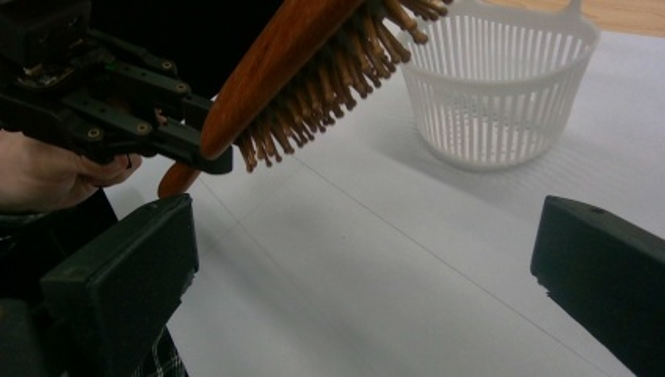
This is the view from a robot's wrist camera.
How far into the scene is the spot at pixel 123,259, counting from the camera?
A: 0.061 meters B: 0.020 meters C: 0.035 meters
A
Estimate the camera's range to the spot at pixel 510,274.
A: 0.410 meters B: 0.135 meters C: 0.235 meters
C
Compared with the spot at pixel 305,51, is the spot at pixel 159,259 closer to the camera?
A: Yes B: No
A
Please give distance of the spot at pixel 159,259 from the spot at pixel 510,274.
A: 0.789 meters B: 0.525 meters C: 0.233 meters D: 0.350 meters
C
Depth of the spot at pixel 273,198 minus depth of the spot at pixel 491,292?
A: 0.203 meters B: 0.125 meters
B
